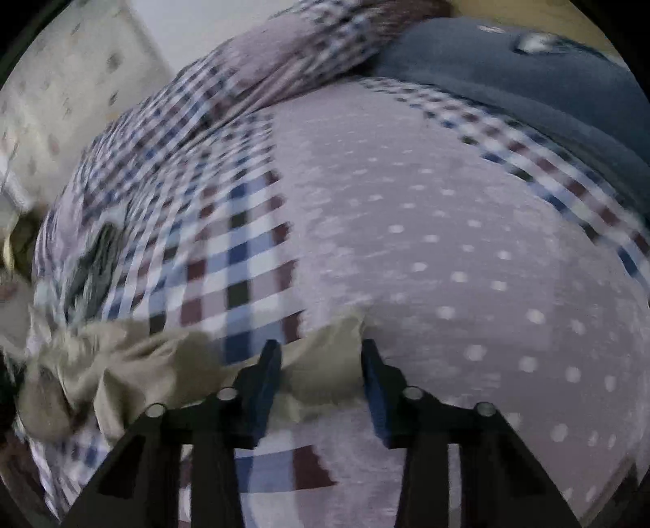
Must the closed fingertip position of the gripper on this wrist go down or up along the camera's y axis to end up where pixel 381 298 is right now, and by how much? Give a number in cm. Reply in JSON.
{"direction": "up", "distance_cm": 2.7}

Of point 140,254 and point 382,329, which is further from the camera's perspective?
point 140,254

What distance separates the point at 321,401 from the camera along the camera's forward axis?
0.113m

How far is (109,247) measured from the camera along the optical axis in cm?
31.0

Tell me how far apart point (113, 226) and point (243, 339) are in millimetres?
432

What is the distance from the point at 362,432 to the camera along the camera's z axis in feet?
0.334

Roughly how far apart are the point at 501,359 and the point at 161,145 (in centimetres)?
76.6

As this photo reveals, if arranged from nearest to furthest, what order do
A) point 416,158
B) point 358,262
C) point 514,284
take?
point 514,284, point 358,262, point 416,158

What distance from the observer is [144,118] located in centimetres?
43.5

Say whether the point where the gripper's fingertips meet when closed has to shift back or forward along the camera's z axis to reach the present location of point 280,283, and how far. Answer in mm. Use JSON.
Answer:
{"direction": "forward", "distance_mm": 39}

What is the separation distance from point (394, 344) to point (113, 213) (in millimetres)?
598

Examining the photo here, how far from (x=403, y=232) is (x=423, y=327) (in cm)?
7.0

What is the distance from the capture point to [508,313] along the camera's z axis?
106mm

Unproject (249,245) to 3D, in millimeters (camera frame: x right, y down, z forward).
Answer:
(-59, -30, 201)

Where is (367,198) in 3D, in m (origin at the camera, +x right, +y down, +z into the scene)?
(0.037, -0.067, 0.191)

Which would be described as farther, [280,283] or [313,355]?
[280,283]

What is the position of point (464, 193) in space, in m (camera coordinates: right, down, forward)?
(0.115, -0.070, 0.166)

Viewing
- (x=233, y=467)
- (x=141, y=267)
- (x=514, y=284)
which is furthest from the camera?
(x=141, y=267)

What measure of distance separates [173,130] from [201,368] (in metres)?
0.639

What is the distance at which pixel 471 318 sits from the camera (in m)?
0.114

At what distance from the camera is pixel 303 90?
0.499 metres

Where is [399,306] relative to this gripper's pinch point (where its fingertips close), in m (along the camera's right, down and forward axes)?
(0.042, -0.023, 0.004)

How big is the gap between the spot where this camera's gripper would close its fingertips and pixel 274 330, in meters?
0.036

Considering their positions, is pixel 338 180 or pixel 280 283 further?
pixel 338 180

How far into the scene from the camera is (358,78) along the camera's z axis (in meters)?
0.477

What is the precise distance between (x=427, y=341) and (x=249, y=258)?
14.3cm

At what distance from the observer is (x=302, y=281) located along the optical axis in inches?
6.42
